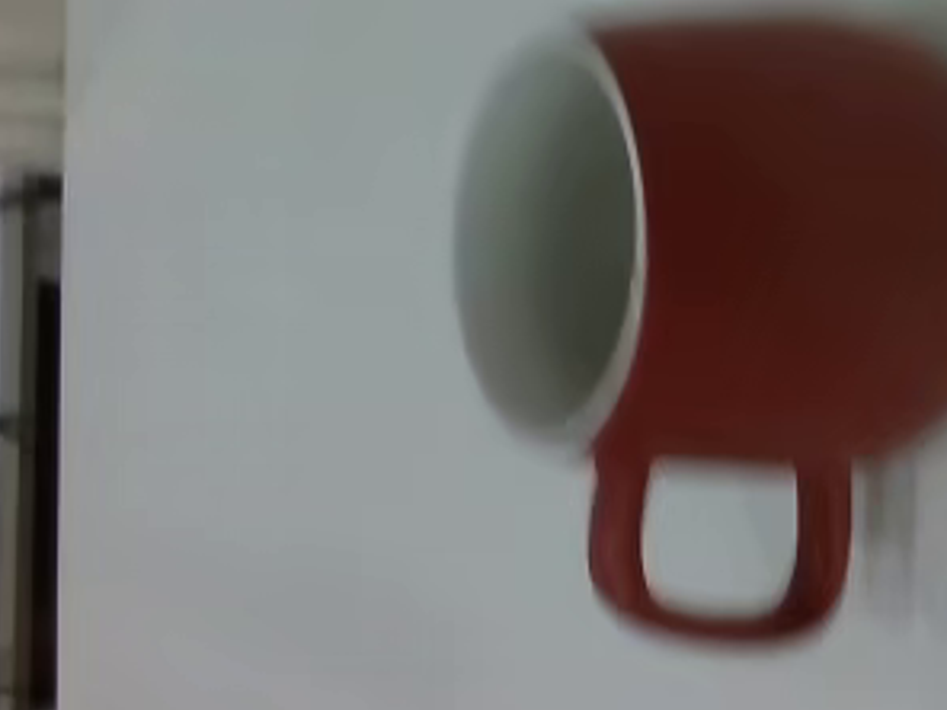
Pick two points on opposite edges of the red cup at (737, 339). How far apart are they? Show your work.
Physical size: about 12.3 cm
Endpoints: (737, 20), (737, 641)
Apparent size = 641 - 20 = 621 px
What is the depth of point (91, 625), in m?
0.89
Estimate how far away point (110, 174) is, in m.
0.89
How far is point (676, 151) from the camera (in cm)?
33.8
